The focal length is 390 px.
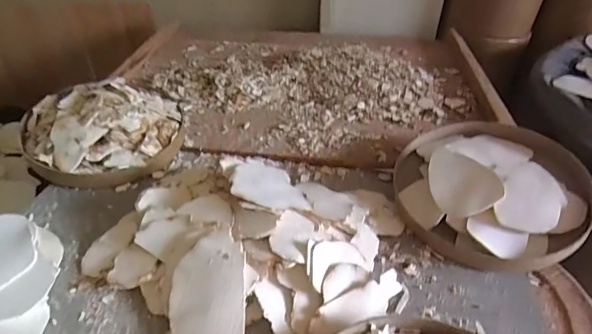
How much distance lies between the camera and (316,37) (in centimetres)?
125.6

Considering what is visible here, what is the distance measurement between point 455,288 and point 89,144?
0.65m

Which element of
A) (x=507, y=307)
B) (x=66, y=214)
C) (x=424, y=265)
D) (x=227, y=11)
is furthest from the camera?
(x=227, y=11)

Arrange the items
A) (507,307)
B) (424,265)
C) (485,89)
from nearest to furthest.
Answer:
(507,307) → (424,265) → (485,89)

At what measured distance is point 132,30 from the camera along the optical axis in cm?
145.9

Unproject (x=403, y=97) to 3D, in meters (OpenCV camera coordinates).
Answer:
(0.257, -0.166, 0.926)

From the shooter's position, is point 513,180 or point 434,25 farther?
point 434,25

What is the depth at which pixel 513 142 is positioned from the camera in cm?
71.7

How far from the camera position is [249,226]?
0.56m

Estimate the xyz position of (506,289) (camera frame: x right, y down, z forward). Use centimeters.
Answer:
(29.6, 17.2, 54.3)

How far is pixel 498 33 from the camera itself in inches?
49.05

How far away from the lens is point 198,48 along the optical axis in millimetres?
1214

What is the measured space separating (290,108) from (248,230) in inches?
17.04

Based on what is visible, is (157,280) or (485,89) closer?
(157,280)

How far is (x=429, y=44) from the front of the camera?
1.25 meters

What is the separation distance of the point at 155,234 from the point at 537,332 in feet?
1.75

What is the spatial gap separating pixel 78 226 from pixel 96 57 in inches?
43.98

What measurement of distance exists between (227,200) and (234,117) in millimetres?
327

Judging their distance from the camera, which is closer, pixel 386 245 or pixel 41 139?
pixel 386 245

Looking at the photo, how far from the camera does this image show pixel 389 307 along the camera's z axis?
52.5cm

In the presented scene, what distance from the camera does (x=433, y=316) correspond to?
0.52m

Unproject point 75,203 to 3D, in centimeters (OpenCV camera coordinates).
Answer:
(-38.7, 6.4, 67.8)

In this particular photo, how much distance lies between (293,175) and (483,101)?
48.7cm
